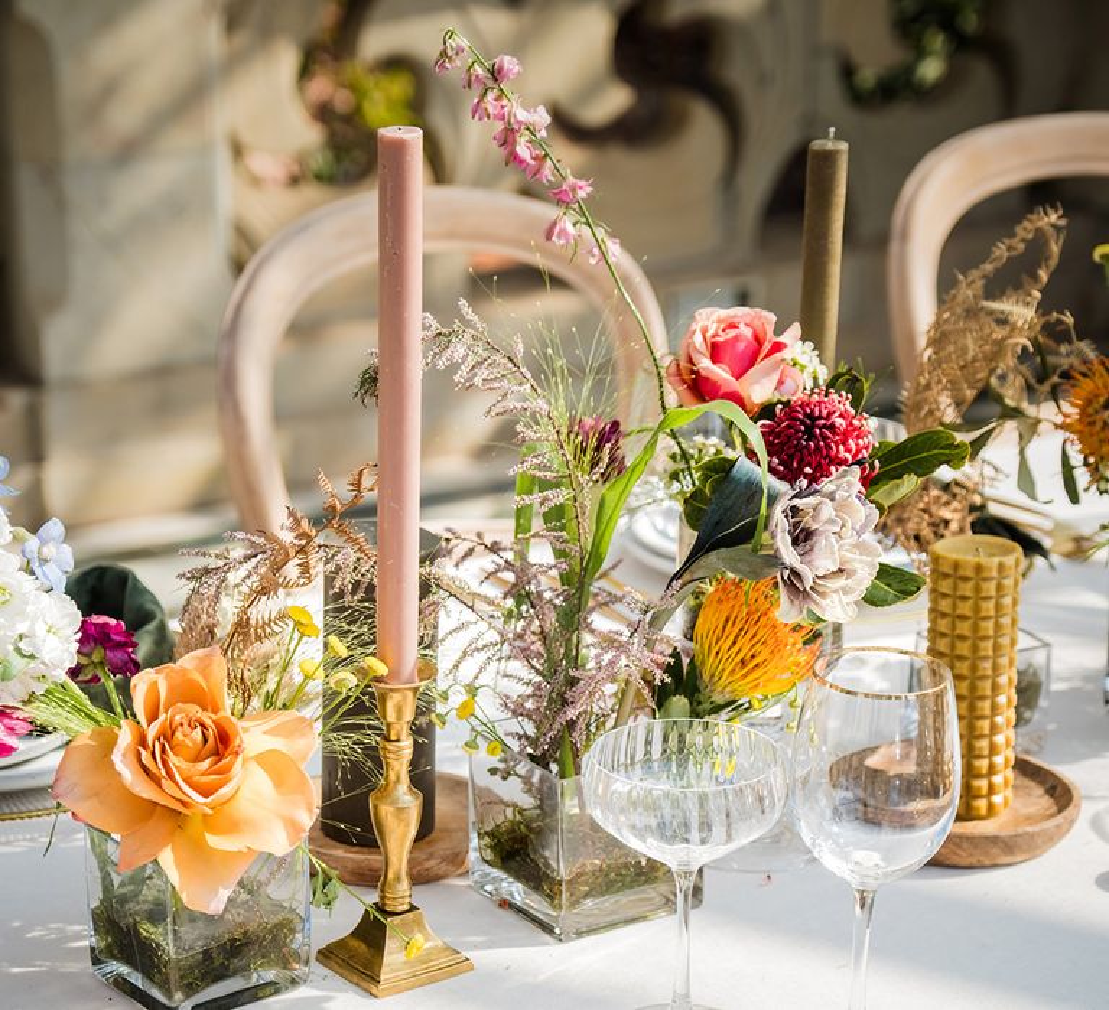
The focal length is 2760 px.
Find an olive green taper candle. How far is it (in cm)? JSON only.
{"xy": [822, 243], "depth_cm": 163.4}
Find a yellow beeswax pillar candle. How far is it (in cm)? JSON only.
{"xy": [978, 660], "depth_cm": 159.7}
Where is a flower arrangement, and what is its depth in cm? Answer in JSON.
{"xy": [725, 492], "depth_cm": 139.8}
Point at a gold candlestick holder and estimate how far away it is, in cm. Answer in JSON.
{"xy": [394, 886], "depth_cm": 141.7}
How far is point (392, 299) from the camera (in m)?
1.347
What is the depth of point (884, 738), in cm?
134.4
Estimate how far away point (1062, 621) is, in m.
1.960
